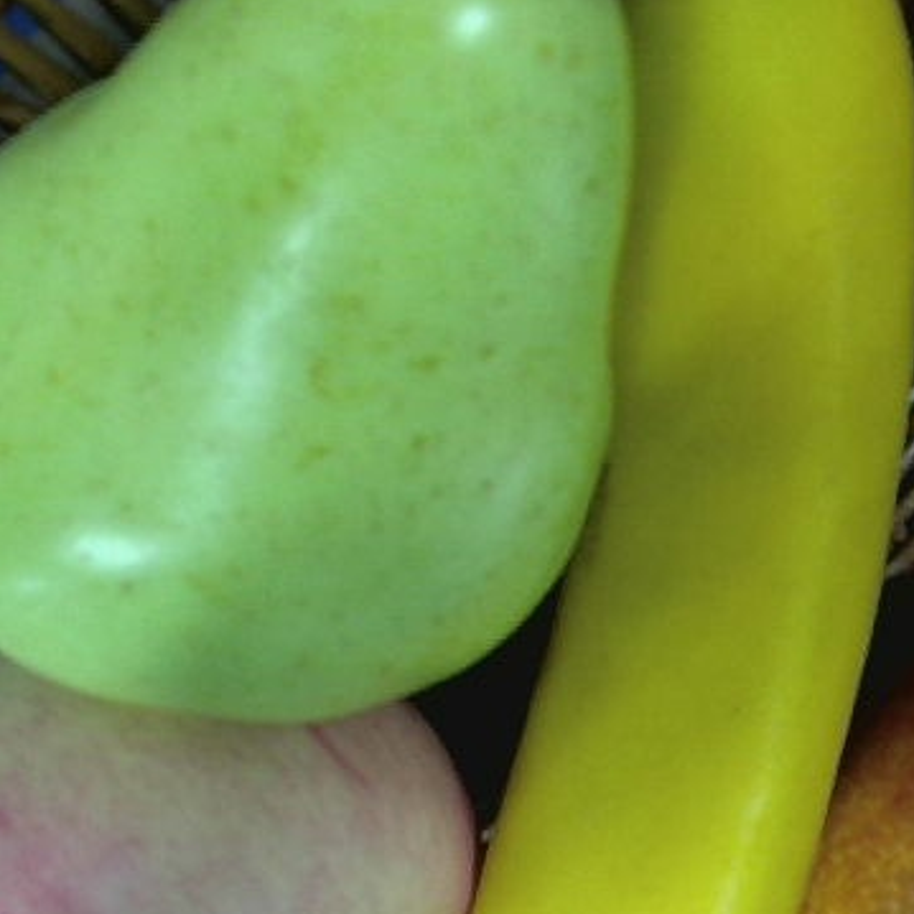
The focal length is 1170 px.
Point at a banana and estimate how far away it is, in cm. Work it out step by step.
Location: (673, 775)
Edge pixels: (579, 554), (875, 605)
Size in pixels = sqrt((875 - 579)**2 + (605 - 554)**2) = 300 px
True size ~ 3.2 cm
Distance from the camera = focal length * true size / size in pixels = 1170 * 3.2 / 300 = 12.5 cm
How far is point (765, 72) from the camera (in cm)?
11.1
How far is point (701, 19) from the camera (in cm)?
11.1
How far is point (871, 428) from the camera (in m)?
0.12
